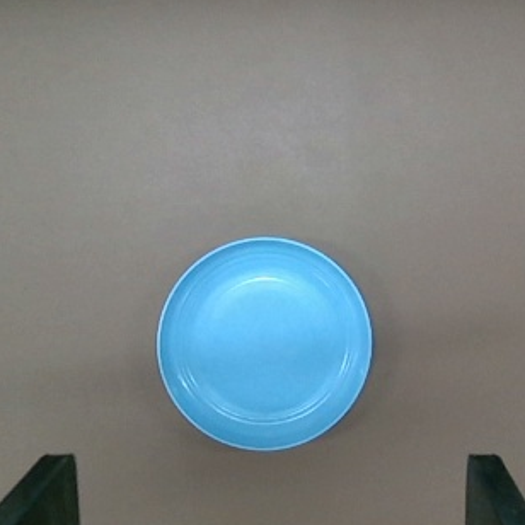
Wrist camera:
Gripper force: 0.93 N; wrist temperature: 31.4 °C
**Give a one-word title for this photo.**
Plate

**Work out how far the blue plate at column 263, row 341 is from the camera's viewpoint. (in m)**
0.629

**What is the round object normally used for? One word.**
Serving

**Do you know how wide the blue plate at column 263, row 341 is in m?**
0.200

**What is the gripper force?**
The gripper force is 0.93 N.

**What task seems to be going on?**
Reaching for a plate

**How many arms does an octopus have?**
An octopus has eight arms.

